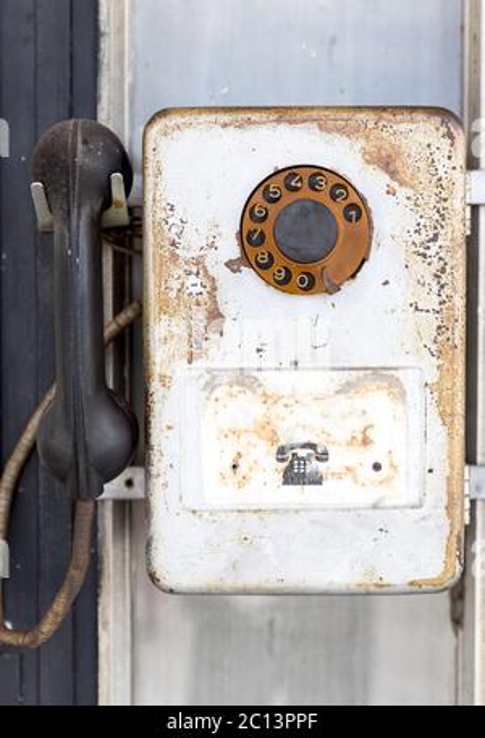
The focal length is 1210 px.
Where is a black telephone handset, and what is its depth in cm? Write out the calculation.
Position in the image: (80, 360)
Endpoints: (76, 120), (86, 499)
Span in pixels = sqrt((86 - 76)^2 + (499 - 120)^2) = 379 px
True span: about 22.5 cm
Distance from the camera = focal length * true span / span in pixels = 1210 * 22.5 / 379 = 71.8 cm
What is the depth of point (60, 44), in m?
0.846
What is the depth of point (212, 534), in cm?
73.5
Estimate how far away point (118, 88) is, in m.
0.845
